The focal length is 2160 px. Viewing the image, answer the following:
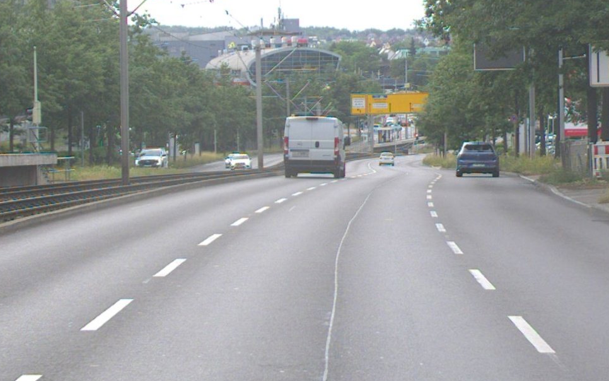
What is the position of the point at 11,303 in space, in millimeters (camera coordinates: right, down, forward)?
(-2715, 1036, 20034)

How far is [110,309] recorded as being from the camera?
1919 centimetres

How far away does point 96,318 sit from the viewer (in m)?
18.4

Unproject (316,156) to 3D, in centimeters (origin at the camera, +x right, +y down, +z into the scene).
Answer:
(41, -122, 7753)

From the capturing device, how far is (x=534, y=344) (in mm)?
16369

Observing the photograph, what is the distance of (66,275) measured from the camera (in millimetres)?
23783

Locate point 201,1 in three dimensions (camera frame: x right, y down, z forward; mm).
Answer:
(-3294, -5999, 69150)

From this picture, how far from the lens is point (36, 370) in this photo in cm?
1456

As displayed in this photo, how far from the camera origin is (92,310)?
19.3 metres

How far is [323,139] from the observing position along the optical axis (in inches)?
3058

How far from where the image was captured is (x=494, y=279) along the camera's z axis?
2367cm

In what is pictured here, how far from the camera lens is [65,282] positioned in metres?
22.6
